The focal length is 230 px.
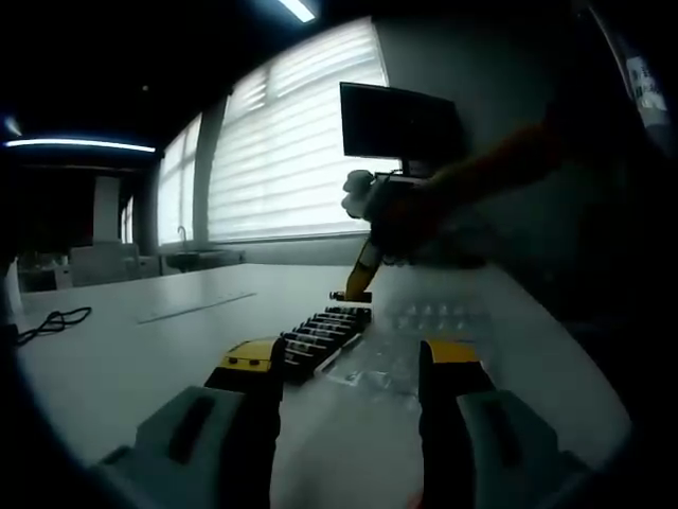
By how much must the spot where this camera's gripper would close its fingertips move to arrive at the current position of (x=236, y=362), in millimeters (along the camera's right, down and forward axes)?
(-41, -5, -49)

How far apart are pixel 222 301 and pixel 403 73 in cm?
151.3

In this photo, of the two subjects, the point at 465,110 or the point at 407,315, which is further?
the point at 465,110

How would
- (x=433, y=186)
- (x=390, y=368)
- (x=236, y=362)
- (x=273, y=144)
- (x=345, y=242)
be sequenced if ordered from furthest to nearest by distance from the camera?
1. (x=273, y=144)
2. (x=345, y=242)
3. (x=433, y=186)
4. (x=390, y=368)
5. (x=236, y=362)

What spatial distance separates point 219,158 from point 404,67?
6.693 ft

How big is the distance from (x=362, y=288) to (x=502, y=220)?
94.4cm

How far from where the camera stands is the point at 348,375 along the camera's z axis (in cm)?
17.5

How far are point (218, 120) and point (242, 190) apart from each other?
4.254ft

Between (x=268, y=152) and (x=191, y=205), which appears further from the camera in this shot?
(x=191, y=205)

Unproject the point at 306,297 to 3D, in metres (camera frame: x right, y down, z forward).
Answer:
(-0.079, 0.098, 0.456)

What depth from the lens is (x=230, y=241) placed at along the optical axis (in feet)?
6.305

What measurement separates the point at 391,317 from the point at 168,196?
162.17 inches

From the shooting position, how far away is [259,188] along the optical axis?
1731 mm

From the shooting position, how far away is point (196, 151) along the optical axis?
2.400 metres

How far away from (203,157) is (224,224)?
3.677 ft

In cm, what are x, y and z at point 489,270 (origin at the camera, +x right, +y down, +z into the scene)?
(43.3, 6.2, 56.6)

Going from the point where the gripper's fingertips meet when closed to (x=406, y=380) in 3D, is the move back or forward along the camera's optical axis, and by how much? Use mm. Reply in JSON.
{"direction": "forward", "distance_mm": 35}

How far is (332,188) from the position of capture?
140.8cm

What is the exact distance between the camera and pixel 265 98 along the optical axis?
5.711ft

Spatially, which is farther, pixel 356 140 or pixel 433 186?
pixel 356 140

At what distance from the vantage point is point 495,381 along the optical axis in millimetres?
127

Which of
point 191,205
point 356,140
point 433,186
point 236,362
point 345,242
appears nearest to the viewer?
point 236,362

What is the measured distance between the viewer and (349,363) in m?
0.197

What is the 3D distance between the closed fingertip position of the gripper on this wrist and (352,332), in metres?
0.134

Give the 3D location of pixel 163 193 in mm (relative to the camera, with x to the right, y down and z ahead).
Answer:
(-3351, -1046, 3058)

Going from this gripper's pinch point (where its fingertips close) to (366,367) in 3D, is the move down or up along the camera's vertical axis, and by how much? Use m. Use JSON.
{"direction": "down", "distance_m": 0.057}

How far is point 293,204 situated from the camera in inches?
61.34
